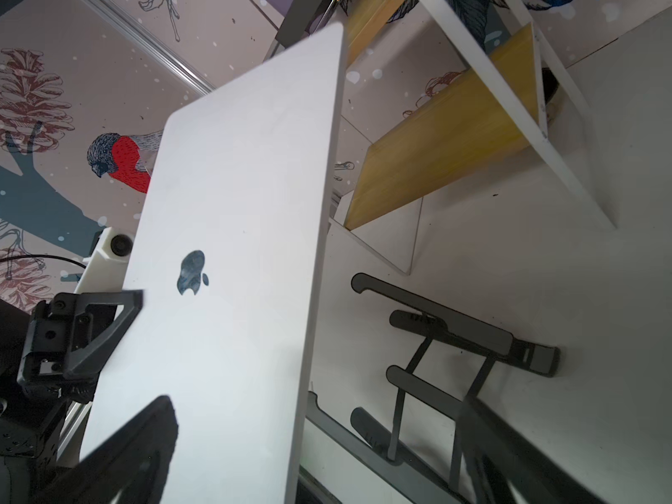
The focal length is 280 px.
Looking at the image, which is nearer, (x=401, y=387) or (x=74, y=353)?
(x=74, y=353)

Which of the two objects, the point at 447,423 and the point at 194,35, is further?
the point at 194,35

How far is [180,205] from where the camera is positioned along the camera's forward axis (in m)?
0.211

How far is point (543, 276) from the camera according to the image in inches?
14.82

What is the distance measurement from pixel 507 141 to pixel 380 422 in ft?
1.276

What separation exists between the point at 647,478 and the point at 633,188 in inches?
10.88

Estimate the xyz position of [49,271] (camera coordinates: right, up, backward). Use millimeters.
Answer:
(-625, -39, -565)

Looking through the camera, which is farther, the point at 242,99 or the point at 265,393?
the point at 242,99

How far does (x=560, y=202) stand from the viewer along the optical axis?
16.08 inches

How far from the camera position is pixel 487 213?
0.489m

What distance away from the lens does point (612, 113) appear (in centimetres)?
41.8

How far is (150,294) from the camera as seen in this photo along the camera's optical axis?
0.207 m

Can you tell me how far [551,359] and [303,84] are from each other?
353 millimetres

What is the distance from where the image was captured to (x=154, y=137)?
2.371 feet

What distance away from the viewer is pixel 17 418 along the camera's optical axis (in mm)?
261

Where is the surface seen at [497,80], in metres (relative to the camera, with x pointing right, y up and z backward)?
(0.128, 0.129, -0.238)

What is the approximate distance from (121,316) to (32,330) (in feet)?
0.255
